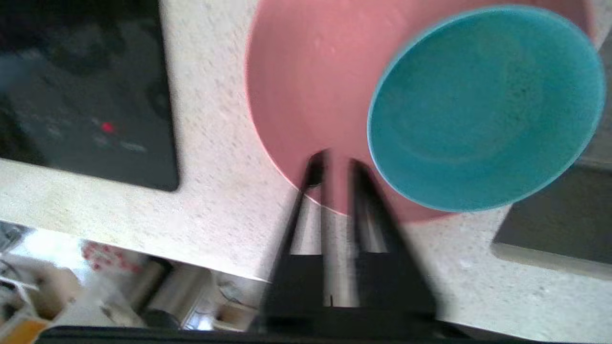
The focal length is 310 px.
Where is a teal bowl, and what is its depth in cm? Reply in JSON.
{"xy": [483, 104], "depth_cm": 20.5}
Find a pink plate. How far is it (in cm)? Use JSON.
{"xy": [296, 95], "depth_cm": 22.4}
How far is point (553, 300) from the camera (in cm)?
30.4
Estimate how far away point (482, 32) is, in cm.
18.5
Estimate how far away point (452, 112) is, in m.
0.210
